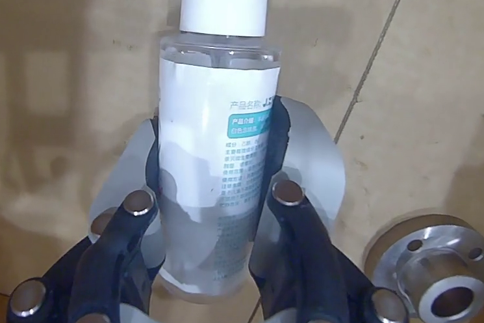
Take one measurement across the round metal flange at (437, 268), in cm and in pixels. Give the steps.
Real size ≈ 5.2 cm
Edge pixels: (389, 225), (482, 307)
Apparent size = √((482 - 389)² + (307 - 225)²) = 124 px
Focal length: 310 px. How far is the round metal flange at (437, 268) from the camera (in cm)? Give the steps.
Depth = focal length × real size / apparent size = 310 × 5.2 / 124 = 13.0 cm
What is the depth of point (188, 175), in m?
0.101
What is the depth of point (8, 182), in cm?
14.4
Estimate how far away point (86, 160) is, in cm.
13.7
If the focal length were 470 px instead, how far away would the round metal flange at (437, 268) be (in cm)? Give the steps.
Depth = focal length × real size / apparent size = 470 × 5.2 / 124 = 19.7 cm
